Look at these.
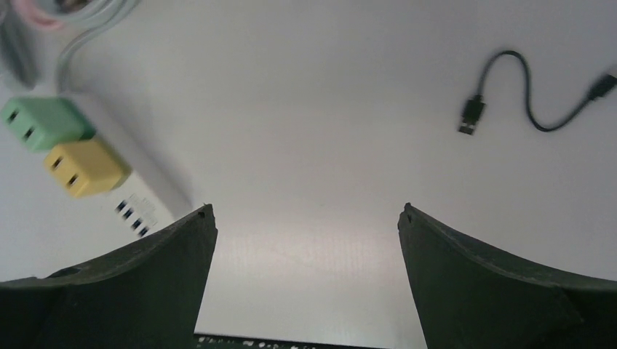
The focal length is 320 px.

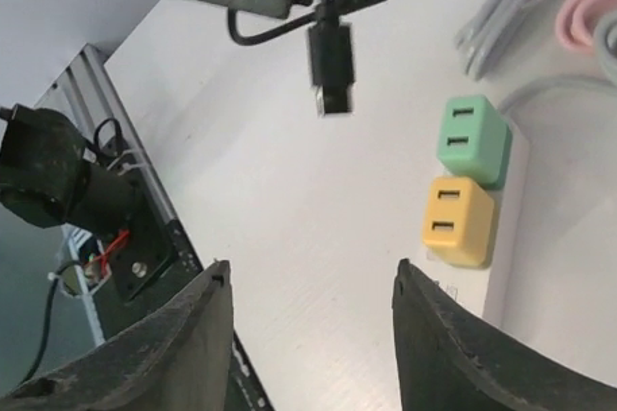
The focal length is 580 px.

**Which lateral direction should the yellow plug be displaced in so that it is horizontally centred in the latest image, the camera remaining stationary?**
left

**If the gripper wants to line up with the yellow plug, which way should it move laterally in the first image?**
left

